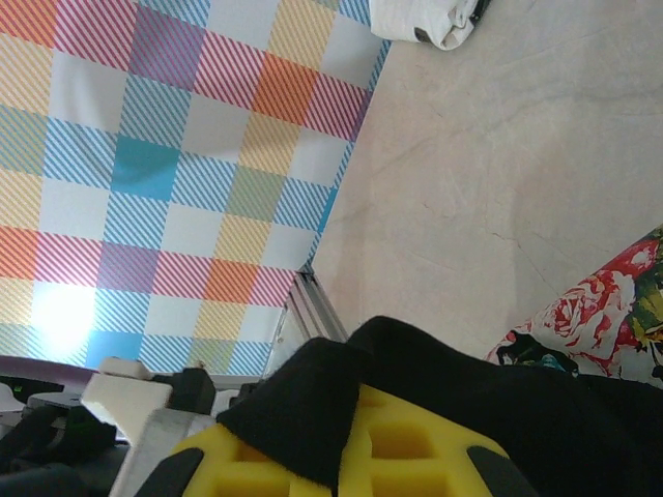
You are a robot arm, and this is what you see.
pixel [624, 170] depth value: 26.5 cm
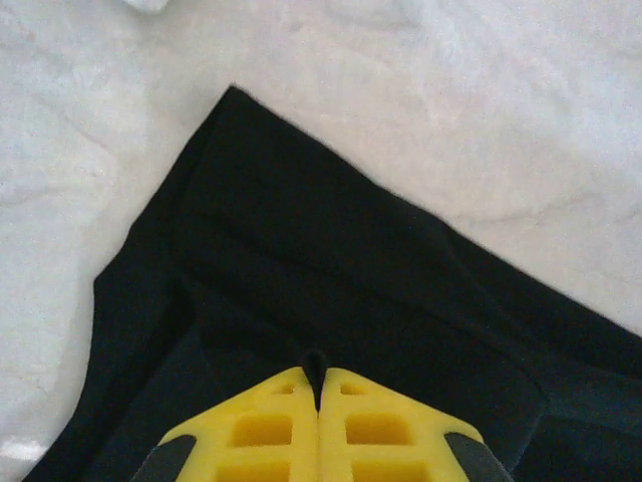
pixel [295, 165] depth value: 22.8 cm
